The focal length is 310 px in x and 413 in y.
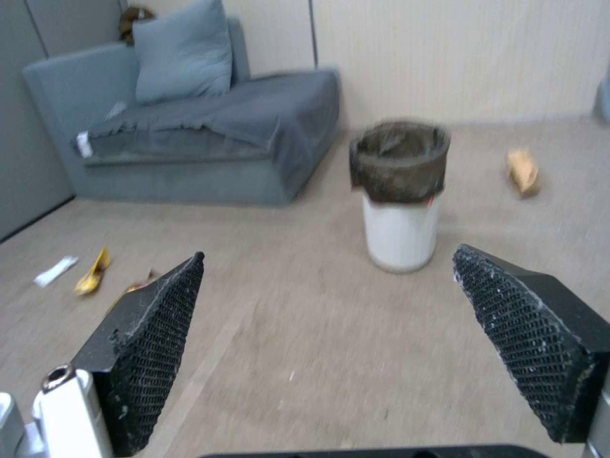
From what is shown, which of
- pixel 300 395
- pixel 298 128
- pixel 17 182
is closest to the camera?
pixel 300 395

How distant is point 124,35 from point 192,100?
0.750 metres

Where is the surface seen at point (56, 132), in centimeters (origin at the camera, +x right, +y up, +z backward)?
(-123.7, 38.1, -154.4)

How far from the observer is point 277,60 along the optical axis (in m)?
1.794

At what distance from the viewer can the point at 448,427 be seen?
1.760ft

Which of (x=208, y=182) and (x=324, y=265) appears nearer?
(x=324, y=265)

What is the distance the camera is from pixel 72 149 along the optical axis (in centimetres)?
157.0

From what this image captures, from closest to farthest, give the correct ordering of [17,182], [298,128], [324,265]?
[324,265] < [298,128] < [17,182]

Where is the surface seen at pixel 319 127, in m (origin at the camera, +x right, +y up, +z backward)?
(0.073, 0.355, -1.391)

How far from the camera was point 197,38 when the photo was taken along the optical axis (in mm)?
1633

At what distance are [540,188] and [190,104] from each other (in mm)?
1468

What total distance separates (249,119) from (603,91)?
150.6 centimetres

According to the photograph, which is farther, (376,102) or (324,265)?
(376,102)

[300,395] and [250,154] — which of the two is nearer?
[300,395]

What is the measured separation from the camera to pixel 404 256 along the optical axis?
85.6cm

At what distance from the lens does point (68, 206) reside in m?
1.579

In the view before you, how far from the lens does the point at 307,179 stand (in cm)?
135.0

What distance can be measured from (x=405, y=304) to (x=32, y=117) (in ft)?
5.876

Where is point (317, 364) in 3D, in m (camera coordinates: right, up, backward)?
(0.032, -0.217, -0.690)

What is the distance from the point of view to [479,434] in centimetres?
52.2

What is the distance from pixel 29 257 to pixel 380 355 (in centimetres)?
134.3

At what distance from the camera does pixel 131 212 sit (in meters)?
1.400

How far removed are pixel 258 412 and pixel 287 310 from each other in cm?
23.6
